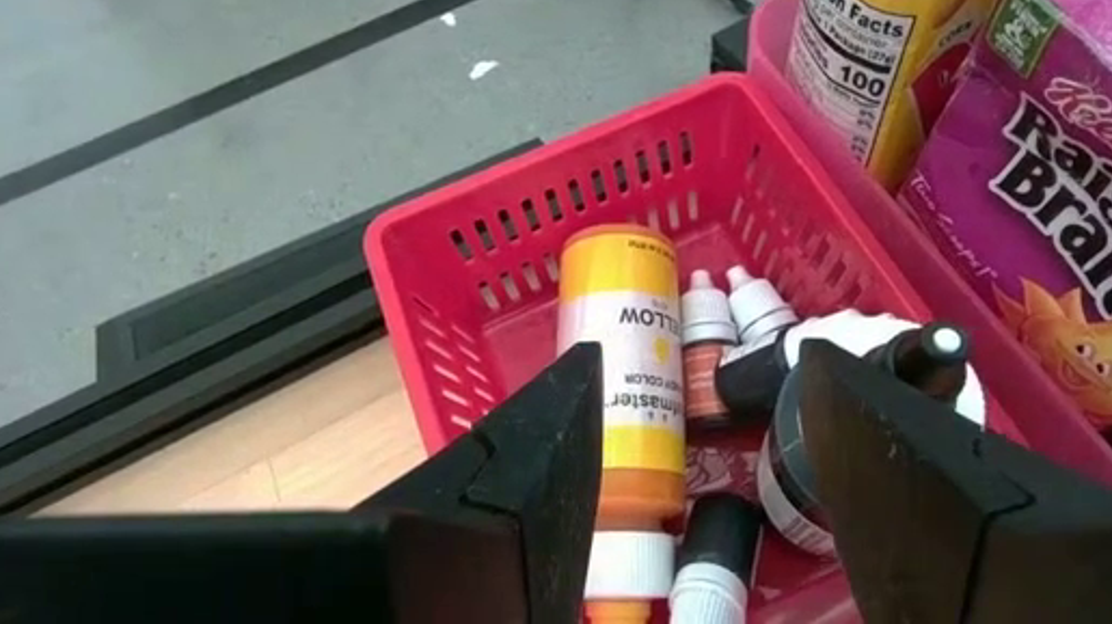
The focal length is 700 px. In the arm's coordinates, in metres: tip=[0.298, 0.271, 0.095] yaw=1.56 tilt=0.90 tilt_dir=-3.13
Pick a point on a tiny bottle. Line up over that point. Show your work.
Tiny bottle: at (709, 581)
Going straight down, the gripper lands at: (684, 468)
Error right in the picture ~ 0.004 m
Error up in the picture ~ -0.025 m
Picture right, in the arm's axes = (cos(yaw), sin(yaw)) = (cos(1.56), sin(1.56)) = (0.011, 1.000)
Picture up, in the arm's axes = (-sin(yaw), cos(yaw)) = (-1.000, 0.011)
Move = error right * picture right + error up * picture up = 0.004 * (0.011, 1.000) + (-0.025) * (-1.000, 0.011) = (0.025, 0.004) m
New position = tip + move = (0.298, 0.271) + (0.025, 0.004) = (0.323, 0.275) m
Length of the move = sqrt(0.025**2 + 0.004**2) = 0.025 m
Lined up to begin with (within 0.02 m)? 0.025 >= 0.02, so no
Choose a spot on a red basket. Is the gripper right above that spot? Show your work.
Red basket: at (696, 167)
Going straight down, the gripper lands at: (684, 468)
Error right in the picture ~ 0.007 m
Error up in the picture ~ 0.086 m
Picture right, in the arm's axes = (cos(yaw), sin(yaw)) = (cos(1.56), sin(1.56)) = (0.011, 1.000)
Picture up, in the arm's axes = (-sin(yaw), cos(yaw)) = (-1.000, 0.011)
Move = error right * picture right + error up * picture up = 0.007 * (0.011, 1.000) + 0.086 * (-1.000, 0.011) = (-0.086, 0.008) m
New position = tip + move = (0.298, 0.271) + (-0.086, 0.008) = (0.212, 0.279) m
Length of the move = sqrt((-0.086)**2 + 0.008**2) = 0.086 m
Lined up (within 0.02 m)? 0.086 >= 0.02, so no
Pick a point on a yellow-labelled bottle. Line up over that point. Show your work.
Yellow-labelled bottle: at (618, 266)
Going straight down, the gripper lands at: (684, 468)
Error right in the picture ~ -0.016 m
Error up in the picture ~ 0.051 m
Picture right, in the arm's axes = (cos(yaw), sin(yaw)) = (cos(1.56), sin(1.56)) = (0.011, 1.000)
Picture up, in the arm's axes = (-sin(yaw), cos(yaw)) = (-1.000, 0.011)
Move = error right * picture right + error up * picture up = -0.016 * (0.011, 1.000) + 0.051 * (-1.000, 0.011) = (-0.051, -0.015) m
New position = tip + move = (0.298, 0.271) + (-0.051, -0.015) = (0.247, 0.256) m
Length of the move = sqrt((-0.051)**2 + (-0.015)**2) = 0.053 m
Lined up to begin with (within 0.02 m)? 0.053 >= 0.02, so no
